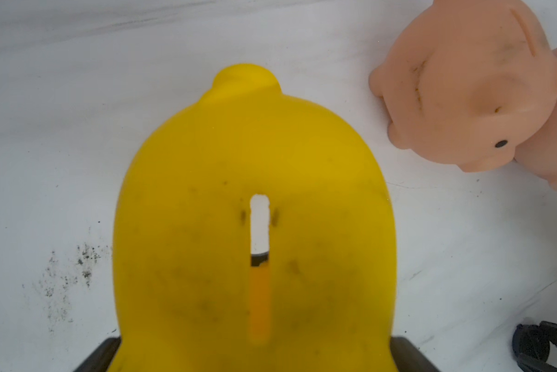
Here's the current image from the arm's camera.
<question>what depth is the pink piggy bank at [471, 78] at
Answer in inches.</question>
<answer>~7.4 inches</answer>
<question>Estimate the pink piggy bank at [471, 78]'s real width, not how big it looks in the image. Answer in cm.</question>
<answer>~10.5 centimeters</answer>
